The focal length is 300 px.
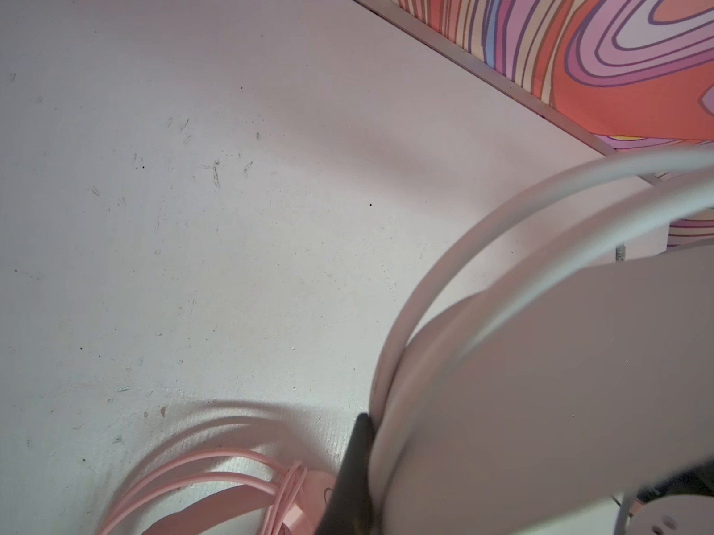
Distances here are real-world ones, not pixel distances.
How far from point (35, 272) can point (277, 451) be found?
0.24m

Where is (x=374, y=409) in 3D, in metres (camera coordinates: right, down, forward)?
(0.006, 0.039, 0.089)

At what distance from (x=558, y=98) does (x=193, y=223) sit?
0.53 metres

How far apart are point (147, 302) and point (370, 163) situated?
244 mm

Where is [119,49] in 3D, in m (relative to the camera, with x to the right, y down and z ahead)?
(-0.190, -0.164, 0.252)

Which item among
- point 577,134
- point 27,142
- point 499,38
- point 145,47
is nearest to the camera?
point 27,142

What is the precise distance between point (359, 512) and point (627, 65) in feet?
1.77

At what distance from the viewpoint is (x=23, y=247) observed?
23.9 cm

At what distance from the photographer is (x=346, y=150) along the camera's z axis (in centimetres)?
32.1

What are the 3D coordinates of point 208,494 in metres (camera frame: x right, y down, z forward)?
(-0.136, 0.196, 0.291)

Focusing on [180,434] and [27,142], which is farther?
[180,434]

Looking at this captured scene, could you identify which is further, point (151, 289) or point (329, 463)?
point (329, 463)

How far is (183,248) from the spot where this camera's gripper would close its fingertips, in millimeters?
247

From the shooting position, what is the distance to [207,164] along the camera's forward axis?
27.7cm

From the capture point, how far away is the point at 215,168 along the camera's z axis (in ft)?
0.92

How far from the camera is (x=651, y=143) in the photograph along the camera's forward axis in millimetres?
482

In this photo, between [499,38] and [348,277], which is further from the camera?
[499,38]

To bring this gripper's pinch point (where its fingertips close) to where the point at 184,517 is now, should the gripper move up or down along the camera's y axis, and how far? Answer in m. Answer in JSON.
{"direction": "down", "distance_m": 0.140}

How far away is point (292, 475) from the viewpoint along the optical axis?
0.27 meters

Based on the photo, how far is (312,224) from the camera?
312 mm

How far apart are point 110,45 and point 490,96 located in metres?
0.40

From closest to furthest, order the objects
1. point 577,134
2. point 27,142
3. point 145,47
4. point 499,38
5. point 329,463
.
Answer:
point 27,142, point 145,47, point 329,463, point 499,38, point 577,134

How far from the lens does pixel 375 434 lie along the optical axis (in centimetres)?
8.3

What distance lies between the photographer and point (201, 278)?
28.0cm

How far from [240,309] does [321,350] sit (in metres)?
0.09

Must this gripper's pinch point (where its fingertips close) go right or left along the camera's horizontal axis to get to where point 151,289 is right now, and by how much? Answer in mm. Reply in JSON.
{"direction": "left", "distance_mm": 179}

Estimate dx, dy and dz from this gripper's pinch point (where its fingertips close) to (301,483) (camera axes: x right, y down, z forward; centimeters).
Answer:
(-5.2, 12.3, 16.8)
